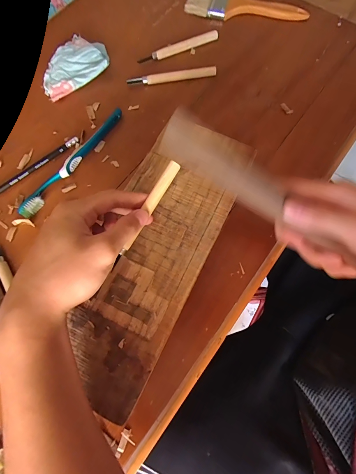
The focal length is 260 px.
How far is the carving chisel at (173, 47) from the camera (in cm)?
39.8
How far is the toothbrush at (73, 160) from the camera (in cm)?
34.0
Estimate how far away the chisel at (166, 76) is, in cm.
37.8
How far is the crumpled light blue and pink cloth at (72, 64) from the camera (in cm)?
38.5
